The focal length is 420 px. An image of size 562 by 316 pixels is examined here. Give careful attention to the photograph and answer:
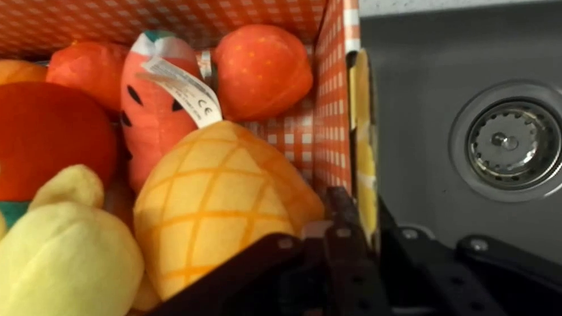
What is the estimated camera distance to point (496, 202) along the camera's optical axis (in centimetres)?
25.8

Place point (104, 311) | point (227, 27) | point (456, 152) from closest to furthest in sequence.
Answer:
point (104, 311)
point (227, 27)
point (456, 152)

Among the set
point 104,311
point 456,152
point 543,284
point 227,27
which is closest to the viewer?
point 543,284

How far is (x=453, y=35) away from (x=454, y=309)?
0.195 metres

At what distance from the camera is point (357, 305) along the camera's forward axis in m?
0.089

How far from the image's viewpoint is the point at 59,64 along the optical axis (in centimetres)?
22.8

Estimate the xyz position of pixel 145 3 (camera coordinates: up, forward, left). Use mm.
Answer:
(75, 201, 66)

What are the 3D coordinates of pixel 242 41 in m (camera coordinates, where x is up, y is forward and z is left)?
(0.061, 0.218, 0.020)

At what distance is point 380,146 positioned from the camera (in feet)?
0.857

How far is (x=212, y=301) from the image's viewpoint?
3.78 inches

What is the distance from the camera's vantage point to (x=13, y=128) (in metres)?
0.200

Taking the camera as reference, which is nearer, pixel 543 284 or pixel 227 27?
pixel 543 284

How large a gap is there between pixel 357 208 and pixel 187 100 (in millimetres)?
107

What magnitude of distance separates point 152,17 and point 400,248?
0.171 m

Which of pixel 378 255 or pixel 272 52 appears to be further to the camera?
pixel 272 52

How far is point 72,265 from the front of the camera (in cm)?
14.8

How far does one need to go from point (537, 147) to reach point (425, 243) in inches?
6.59

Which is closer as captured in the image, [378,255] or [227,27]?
[378,255]

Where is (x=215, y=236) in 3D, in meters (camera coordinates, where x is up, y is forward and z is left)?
(-0.030, 0.158, 0.025)

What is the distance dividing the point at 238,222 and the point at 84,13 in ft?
0.451

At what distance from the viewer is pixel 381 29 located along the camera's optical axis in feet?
0.814

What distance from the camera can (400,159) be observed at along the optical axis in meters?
0.261

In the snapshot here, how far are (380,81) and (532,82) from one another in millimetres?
84
